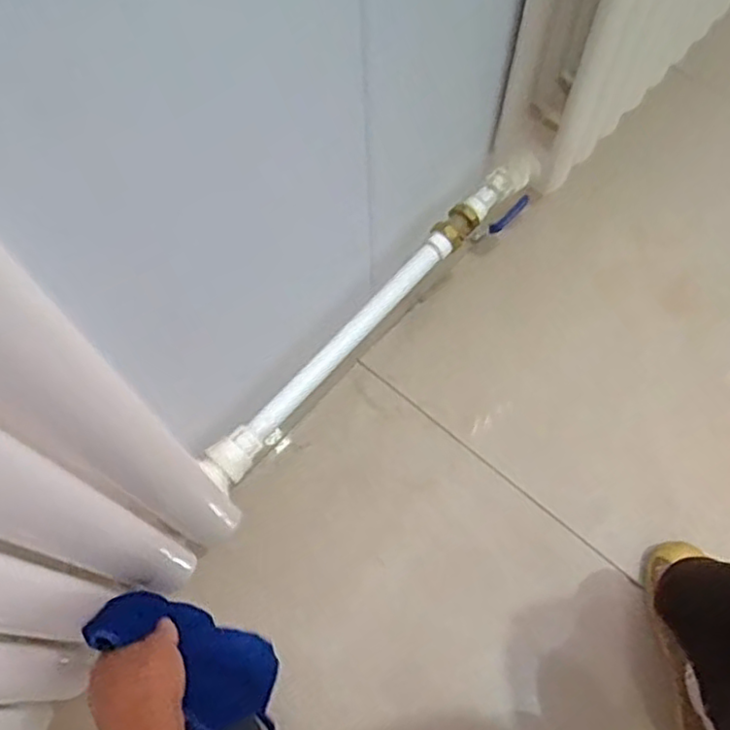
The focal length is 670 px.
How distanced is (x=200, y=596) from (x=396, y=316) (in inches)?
17.34

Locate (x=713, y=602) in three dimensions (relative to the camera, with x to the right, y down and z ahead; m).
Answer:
(0.300, 0.204, 0.576)

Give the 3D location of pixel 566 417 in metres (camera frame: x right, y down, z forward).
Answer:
(0.268, 0.070, 0.889)

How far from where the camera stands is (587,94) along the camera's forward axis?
0.687 meters

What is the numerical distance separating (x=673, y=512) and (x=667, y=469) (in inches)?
2.13

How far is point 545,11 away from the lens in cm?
67.6

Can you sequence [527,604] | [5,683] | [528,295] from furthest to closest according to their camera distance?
[528,295], [527,604], [5,683]

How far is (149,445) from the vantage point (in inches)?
18.81

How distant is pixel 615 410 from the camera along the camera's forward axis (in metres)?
0.885

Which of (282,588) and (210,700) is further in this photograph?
(282,588)

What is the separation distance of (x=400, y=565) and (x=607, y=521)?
0.259 metres

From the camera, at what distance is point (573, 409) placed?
0.894 m

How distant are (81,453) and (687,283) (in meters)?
0.878

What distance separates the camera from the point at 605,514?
82.6 cm

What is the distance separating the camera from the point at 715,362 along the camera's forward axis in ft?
2.961

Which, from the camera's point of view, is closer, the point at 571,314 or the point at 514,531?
the point at 514,531

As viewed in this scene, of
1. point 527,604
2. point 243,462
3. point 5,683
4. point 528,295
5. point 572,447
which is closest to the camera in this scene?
point 5,683

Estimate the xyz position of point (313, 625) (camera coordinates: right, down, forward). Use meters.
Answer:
(-0.061, 0.306, 0.785)

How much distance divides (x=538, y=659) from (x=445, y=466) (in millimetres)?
245

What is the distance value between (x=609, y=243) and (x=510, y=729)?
67.3cm

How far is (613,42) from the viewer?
0.636 meters

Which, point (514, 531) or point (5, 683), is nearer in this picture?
point (5, 683)

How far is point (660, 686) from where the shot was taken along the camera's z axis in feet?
2.419
